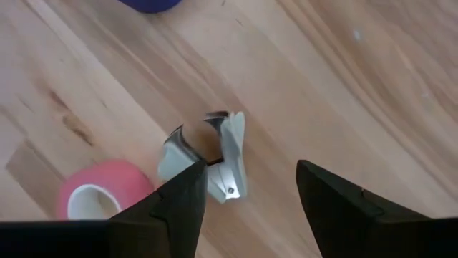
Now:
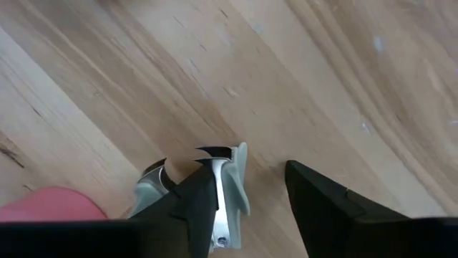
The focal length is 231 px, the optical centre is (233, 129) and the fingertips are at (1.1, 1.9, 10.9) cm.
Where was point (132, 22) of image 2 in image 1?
[172, 34]
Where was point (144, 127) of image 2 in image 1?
[178, 108]
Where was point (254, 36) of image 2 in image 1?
[262, 37]
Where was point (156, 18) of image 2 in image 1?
[190, 29]
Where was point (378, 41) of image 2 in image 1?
[357, 33]
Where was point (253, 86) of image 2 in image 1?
[262, 74]
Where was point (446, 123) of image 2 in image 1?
[420, 96]
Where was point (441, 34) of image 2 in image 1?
[407, 25]
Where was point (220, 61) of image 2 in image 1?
[237, 57]
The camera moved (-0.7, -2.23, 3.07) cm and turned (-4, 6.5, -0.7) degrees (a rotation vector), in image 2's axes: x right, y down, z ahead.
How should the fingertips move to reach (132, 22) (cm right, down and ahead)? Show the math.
Same point in image 1: (172, 34)
Lens distortion: small
Corrected for the turn = (172, 34) rotated by (4, -6.5, 0.7) degrees = (142, 9)
Parallax in y = 9 - 22 = -13 px
Pixels from centre = 9 - 129 = -120 px
Depth = (focal length * move down - pixels from centre * move ahead) / parallax = (231 * (-2.23) - (-120) * 3.07) / (-13) = (-515.13 - (-368.4)) / (-13) = -146.73 / (-13) = 11.3 cm
Right of the camera = (x - centre x) * depth / focal length = (132 - 233) * 11.3 / 231 = -4.9 cm
Down from the camera = (y - centre y) * depth / focal length = (22 - 129) * 11.3 / 231 = -5.2 cm
From the fingertips = (right, down, depth) - fingertips = (-4.9, -5.2, 11.3) - (1.1, 1.9, 10.9) = (-6.0, -7.1, 0.4) cm
Would the fingertips close on that exact spot? no
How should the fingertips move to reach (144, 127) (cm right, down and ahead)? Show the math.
Same point in image 1: (178, 108)
Lens distortion: small
Corrected for the turn = (178, 108) rotated by (4, -6.5, 0.7) degrees = (149, 90)
Parallax in y = 90 - 127 = -37 px
Pixels from centre = 90 - 129 = -39 px
Depth = (focal length * move down - pixels from centre * move ahead) / parallax = (231 * (-2.23) - (-39) * 3.07) / (-37) = (-515.13 - (-119.73)) / (-37) = -395.4 / (-37) = 10.7 cm
Right of the camera = (x - centre x) * depth / focal length = (144 - 233) * 10.7 / 231 = -4.1 cm
Down from the camera = (y - centre y) * depth / focal length = (127 - 129) * 10.7 / 231 = -0.1 cm
From the fingertips = (right, down, depth) - fingertips = (-4.1, -0.1, 10.7) - (1.1, 1.9, 10.9) = (-5.2, -2.0, -0.2) cm
Would the fingertips close on that exact spot? no
